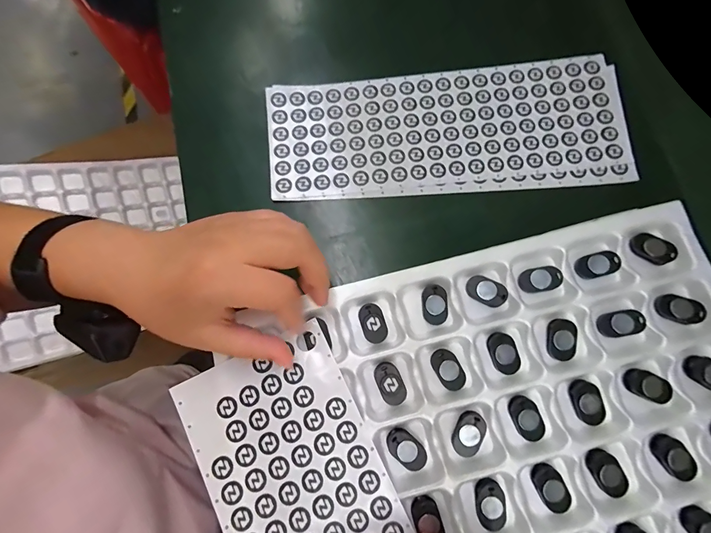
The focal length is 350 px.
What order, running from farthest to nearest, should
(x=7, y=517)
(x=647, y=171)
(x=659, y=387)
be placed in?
(x=647, y=171) > (x=659, y=387) > (x=7, y=517)

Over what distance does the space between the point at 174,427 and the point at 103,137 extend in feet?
2.006

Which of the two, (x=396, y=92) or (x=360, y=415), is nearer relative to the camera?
(x=360, y=415)

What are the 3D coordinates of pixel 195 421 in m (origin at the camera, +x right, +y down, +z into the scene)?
(-0.107, 0.104, 0.233)

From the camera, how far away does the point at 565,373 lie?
0.775ft

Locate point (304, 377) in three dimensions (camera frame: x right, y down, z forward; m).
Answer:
(-0.036, 0.077, 0.240)

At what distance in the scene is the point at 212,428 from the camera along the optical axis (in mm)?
233

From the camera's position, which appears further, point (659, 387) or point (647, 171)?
point (647, 171)

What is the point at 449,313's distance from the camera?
0.254 m

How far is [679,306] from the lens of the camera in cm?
24.4

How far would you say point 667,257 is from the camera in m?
0.251

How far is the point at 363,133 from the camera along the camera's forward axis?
0.307m

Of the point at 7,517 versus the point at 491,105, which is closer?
the point at 7,517

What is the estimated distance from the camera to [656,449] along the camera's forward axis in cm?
22.9

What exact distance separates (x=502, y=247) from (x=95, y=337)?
295 millimetres

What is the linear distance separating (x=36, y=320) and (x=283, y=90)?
0.657 meters

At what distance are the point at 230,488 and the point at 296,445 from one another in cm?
4.9

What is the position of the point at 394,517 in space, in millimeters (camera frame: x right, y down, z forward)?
(25, 160, 221)

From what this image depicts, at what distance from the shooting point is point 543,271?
0.251 m

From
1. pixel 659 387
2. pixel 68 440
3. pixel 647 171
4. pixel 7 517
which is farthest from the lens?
pixel 647 171

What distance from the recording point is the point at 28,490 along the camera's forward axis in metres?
0.170

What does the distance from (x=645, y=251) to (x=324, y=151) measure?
0.262 metres

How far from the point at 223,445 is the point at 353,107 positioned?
28.7 centimetres
